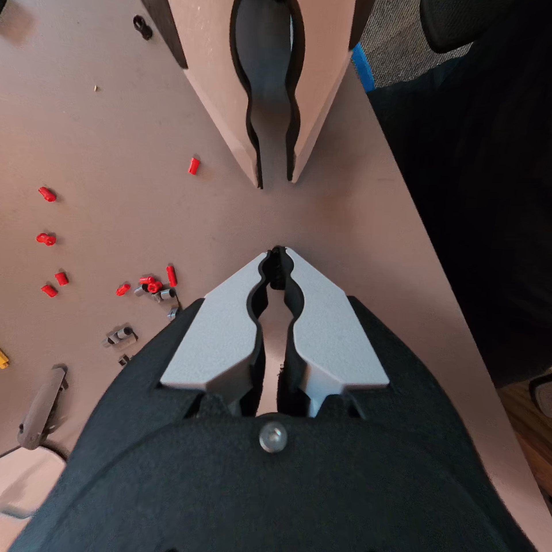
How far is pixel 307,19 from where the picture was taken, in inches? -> roughly 3 inches
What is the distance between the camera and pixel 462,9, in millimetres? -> roughly 238 millimetres
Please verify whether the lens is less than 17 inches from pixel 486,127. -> yes
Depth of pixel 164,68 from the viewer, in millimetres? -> roughly 146 millimetres
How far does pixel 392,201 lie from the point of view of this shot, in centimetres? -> roughly 16 centimetres
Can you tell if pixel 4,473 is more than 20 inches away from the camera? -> no
